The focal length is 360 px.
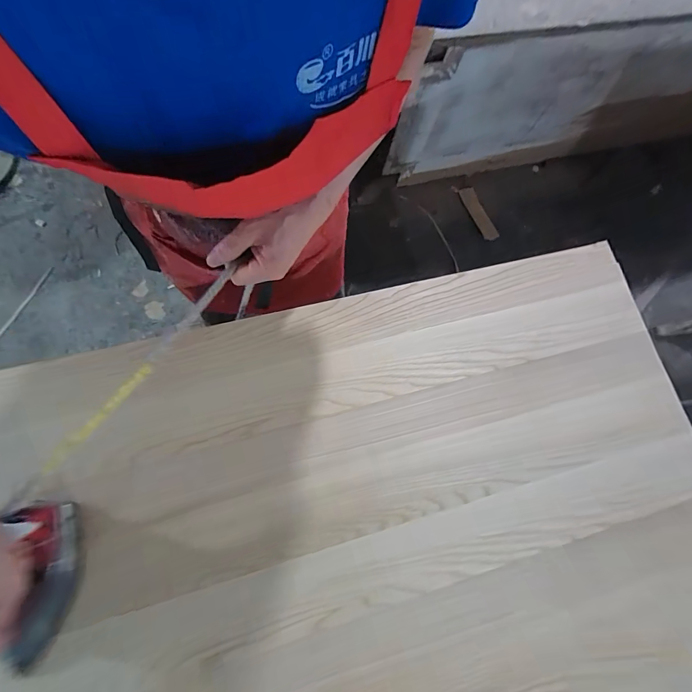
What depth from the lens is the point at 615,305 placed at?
72.5 cm

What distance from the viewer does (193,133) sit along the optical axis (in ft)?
0.86

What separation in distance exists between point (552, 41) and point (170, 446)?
1.54 meters

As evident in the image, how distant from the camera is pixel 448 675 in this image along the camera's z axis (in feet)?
1.85

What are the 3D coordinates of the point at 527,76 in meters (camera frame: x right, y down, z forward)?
(0.615, -0.917, 1.302)

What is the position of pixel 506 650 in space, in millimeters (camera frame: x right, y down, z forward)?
(251, 479, 562)

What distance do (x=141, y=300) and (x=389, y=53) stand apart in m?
1.32

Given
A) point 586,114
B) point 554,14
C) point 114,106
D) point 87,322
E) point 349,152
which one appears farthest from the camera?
point 586,114

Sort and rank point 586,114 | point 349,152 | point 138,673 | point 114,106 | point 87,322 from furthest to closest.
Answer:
point 586,114
point 87,322
point 138,673
point 349,152
point 114,106

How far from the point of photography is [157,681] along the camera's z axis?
1.564 feet

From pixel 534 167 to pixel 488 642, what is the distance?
1.80m

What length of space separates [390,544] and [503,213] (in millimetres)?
1561

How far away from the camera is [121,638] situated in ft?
1.59

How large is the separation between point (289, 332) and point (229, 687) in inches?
21.47

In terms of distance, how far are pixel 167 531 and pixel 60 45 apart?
24.85 inches

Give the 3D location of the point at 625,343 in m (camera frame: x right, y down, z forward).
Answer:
(0.520, -0.004, 0.700)

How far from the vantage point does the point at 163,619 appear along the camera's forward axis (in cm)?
52.1

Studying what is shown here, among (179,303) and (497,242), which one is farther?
(497,242)

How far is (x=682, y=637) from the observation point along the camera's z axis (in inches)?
21.85

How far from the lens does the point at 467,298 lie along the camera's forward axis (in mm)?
702

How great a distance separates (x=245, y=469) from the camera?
2.257ft

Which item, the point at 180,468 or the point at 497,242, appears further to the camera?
the point at 497,242
